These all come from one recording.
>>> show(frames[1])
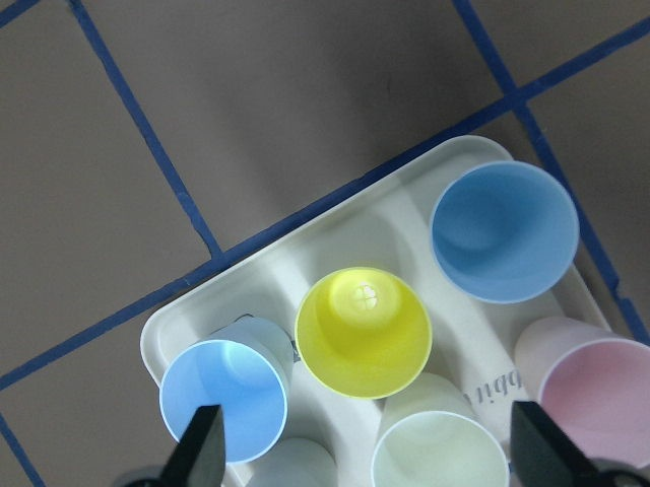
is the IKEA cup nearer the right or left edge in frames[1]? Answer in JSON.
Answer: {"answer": "right"}
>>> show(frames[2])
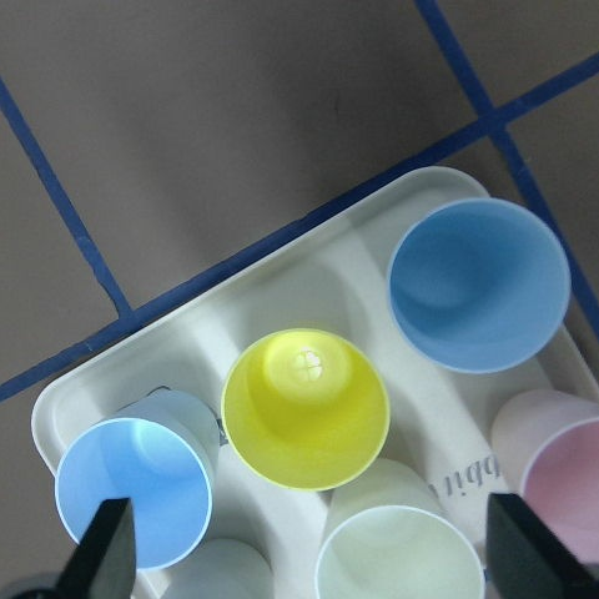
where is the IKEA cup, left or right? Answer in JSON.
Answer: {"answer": "right"}
